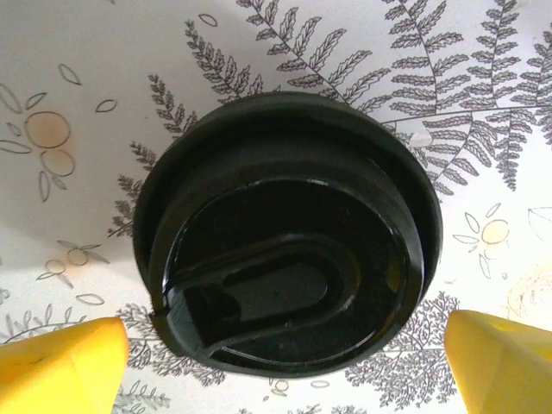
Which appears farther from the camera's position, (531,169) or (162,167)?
(531,169)

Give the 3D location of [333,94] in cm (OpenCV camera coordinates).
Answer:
(1.7, -3.5, 10.3)

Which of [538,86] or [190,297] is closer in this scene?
[190,297]

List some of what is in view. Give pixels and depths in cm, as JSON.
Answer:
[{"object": "lone black lid", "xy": [285, 233], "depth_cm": 8.0}]

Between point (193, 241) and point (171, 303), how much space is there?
17mm

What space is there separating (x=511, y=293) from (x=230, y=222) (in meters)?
0.12

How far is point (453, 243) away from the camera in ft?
0.41

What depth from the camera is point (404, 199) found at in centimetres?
9.0

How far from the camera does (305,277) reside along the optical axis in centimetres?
8.4

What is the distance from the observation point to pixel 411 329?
139 mm

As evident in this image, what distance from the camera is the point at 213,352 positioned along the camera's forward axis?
0.303ft

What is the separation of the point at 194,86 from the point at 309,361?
0.09m

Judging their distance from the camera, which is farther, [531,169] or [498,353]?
[531,169]

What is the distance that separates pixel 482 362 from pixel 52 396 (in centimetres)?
9.3

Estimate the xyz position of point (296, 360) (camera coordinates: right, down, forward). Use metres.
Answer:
(0.005, 0.045, 0.097)

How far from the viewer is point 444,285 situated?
13.2cm

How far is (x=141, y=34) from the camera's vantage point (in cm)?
9.3

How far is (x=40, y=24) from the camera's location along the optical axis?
91 millimetres
